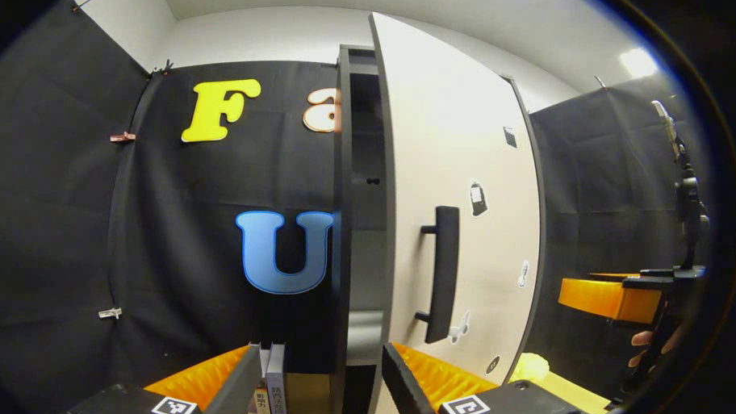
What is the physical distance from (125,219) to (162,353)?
0.60 metres

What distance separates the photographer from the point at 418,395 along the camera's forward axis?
0.08 meters

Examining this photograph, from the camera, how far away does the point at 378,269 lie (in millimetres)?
658

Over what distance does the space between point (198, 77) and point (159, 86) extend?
0.620ft

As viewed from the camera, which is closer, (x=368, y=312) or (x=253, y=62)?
(x=368, y=312)

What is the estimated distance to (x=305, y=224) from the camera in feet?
2.62

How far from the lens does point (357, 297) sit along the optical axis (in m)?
0.64

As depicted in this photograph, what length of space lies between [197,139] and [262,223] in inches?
17.36

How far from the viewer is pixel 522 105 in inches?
16.69

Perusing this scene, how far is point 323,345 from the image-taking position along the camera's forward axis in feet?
2.49

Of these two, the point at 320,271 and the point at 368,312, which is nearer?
the point at 368,312

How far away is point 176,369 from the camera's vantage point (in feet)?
1.95

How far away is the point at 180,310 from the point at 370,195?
77.7 centimetres

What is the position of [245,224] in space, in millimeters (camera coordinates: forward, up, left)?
(751, -61, 386)

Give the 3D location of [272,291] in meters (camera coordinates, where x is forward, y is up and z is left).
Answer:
(0.747, -0.311, 0.302)

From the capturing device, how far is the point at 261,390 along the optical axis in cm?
36.5

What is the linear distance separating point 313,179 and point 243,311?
561 millimetres

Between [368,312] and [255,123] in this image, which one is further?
[255,123]

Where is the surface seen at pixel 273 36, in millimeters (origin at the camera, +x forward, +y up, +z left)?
(918, 941, 391)

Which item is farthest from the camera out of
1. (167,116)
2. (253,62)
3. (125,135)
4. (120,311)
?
(253,62)

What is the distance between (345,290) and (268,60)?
109.2cm

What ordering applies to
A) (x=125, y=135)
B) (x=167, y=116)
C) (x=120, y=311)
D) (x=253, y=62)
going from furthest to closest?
(x=253, y=62) > (x=167, y=116) > (x=125, y=135) > (x=120, y=311)

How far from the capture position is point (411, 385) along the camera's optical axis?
8.8cm
